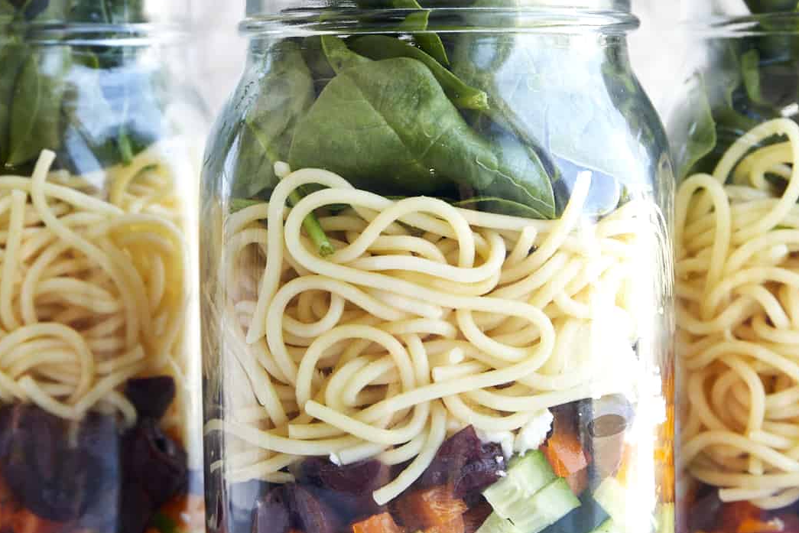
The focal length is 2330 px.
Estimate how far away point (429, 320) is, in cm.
46.2
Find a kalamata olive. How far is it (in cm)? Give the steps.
Pixel: (50, 465)
Edges: (12, 407), (83, 513)
Size in pixels = √((83 - 12)² + (513 - 407)²) = 128 px
True size ≈ 2.9 cm
Distance from the camera = focal length · true size / size in pixels = 2330 · 2.9 / 128 = 52.8 cm
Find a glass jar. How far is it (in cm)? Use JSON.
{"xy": [443, 353], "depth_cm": 46.4}
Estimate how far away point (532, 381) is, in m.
0.47
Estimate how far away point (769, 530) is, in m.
0.52
